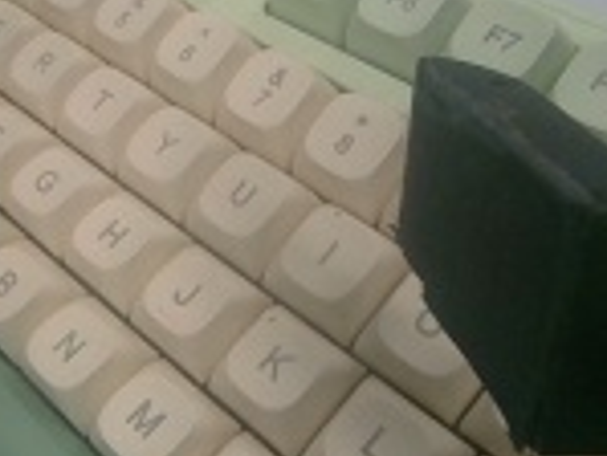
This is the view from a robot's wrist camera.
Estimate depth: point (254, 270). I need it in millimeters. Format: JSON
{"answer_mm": 148}
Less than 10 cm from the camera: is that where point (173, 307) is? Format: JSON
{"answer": false}
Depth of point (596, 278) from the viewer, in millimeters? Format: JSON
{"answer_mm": 80}
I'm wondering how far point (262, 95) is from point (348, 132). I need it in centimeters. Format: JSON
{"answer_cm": 1.8}
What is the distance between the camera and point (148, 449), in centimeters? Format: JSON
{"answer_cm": 13.3}
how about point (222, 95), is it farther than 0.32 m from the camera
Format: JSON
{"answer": false}
